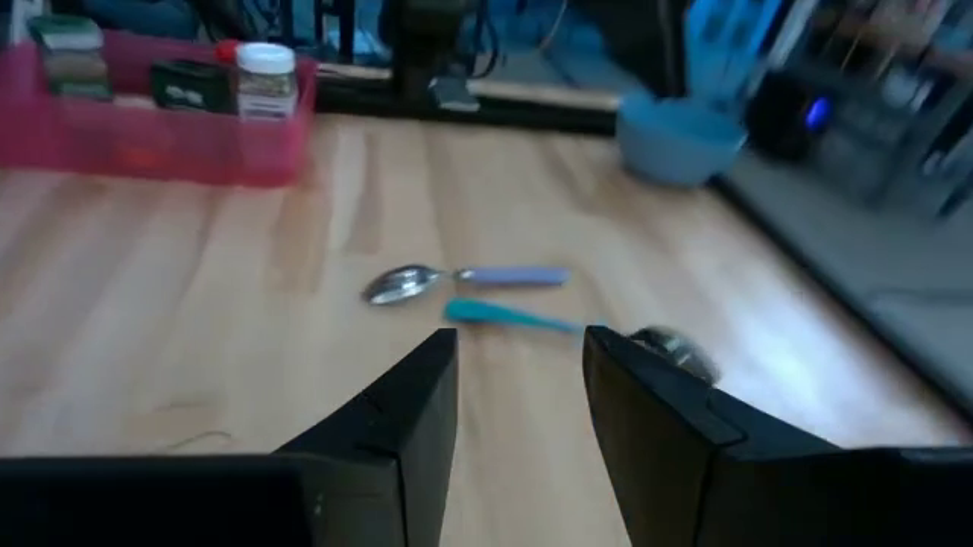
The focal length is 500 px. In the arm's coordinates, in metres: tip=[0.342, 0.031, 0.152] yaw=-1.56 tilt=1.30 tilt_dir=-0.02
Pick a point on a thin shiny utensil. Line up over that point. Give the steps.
Thin shiny utensil: at (403, 281)
Going straight down, the gripper lands: below the picture
Offset right in the picture ≈ -0.054 m
Offset up in the picture ≈ 0.217 m
Picture right, in the arm's axes = (cos(yaw), sin(yaw)) = (cos(-1.56), sin(-1.56)) = (0.011, -1.000)
Picture up, in the arm's axes = (-sin(yaw), cos(yaw)) = (1.000, 0.011)
Move = offset right * picture right + offset up * picture up = -0.054 * (0.011, -1.000) + 0.217 * (1.000, 0.011) = (0.216, 0.056) m
Target = tip + move = (0.342, 0.031) + (0.216, 0.056) = (0.558, 0.087) m
Distance to move = sqrt(0.216^2 + 0.056^2) = 0.223 m
Lined up already (within 0.02 m)? 0.223 >= 0.02, so no
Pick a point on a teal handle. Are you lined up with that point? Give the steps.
Teal handle: at (467, 310)
Going straight down, the gripper lands: below the picture
Offset right in the picture ≈ -0.005 m
Offset up in the picture ≈ 0.194 m
Picture right, in the arm's axes = (cos(yaw), sin(yaw)) = (cos(-1.56), sin(-1.56)) = (0.011, -1.000)
Picture up, in the arm's axes = (-sin(yaw), cos(yaw)) = (1.000, 0.011)
Move = offset right * picture right + offset up * picture up = -0.005 * (0.011, -1.000) + 0.194 * (1.000, 0.011) = (0.194, 0.007) m
Target = tip + move = (0.342, 0.031) + (0.194, 0.007) = (0.536, 0.038) m
Distance to move = sqrt(0.194^2 + 0.007^2) = 0.194 m
Lined up (within 0.02 m)? 0.194 >= 0.02, so no
